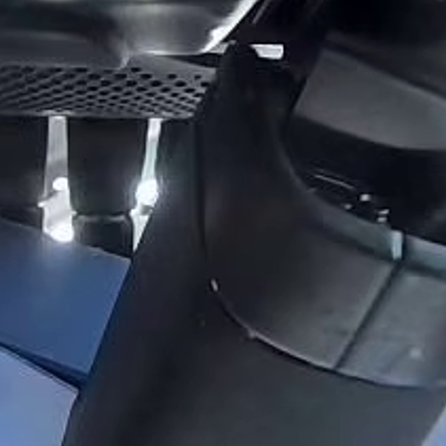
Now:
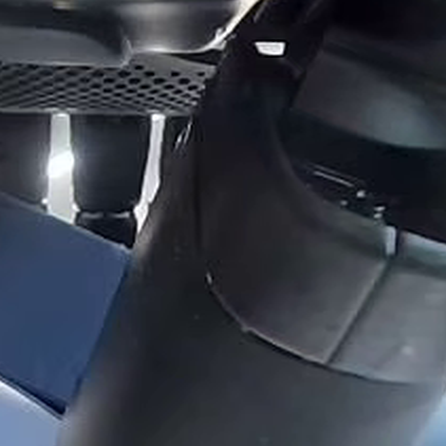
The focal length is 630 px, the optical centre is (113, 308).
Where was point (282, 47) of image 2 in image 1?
on the gripper
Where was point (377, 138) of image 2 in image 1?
on the gripper
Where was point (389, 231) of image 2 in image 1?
on the gripper
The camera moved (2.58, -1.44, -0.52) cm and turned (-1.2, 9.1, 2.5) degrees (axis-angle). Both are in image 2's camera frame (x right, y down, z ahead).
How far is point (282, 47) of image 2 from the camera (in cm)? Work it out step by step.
Match in image 1: it moves with the camera, so can't triangulate
Estimated depth ≈ 5.4 cm
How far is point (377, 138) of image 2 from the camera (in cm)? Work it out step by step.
Match in image 1: it moves with the camera, so can't triangulate
Estimated depth ≈ 5.0 cm
